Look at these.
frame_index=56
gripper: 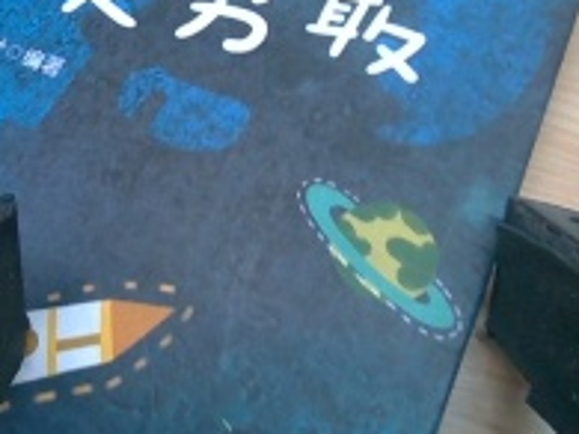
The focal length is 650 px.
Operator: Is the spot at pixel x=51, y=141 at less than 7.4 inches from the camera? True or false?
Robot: true
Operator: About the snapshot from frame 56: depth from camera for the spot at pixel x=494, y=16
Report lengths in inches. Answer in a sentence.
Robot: From the look of it, the spot at pixel x=494, y=16 is 4.9 inches from the camera.
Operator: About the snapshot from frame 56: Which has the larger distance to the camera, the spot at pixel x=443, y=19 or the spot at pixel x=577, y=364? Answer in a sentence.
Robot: Depth comparison of the spot at pixel x=443, y=19 and the spot at pixel x=577, y=364: the farther is the spot at pixel x=443, y=19.
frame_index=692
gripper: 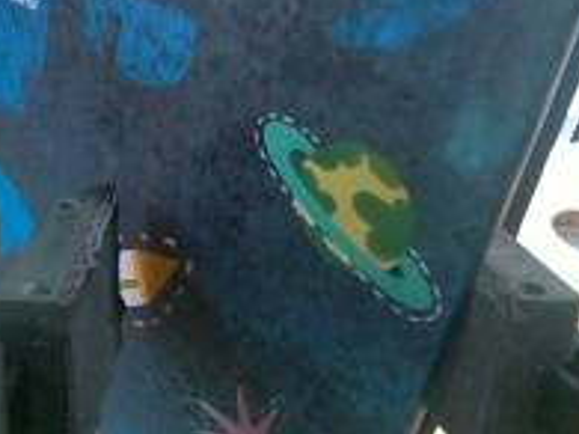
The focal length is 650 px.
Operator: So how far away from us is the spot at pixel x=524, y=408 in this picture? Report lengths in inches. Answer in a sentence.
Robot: The z-distance from the camera to the spot at pixel x=524, y=408 is 3.1 inches.
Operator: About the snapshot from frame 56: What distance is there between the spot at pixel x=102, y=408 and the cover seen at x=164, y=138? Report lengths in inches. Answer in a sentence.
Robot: The straight-line distance between the spot at pixel x=102, y=408 and the cover seen at x=164, y=138 is 1.9 inches.
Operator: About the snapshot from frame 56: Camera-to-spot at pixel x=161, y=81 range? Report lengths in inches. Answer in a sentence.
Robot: Measured from the camera, the spot at pixel x=161, y=81 is 4.7 inches away.
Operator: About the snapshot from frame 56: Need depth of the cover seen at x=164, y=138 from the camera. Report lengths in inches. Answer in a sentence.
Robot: The camera is separated from the cover seen at x=164, y=138 by 4.5 inches.
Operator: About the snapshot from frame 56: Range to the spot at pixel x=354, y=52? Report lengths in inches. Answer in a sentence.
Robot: The depth at the spot at pixel x=354, y=52 is 4.8 inches.
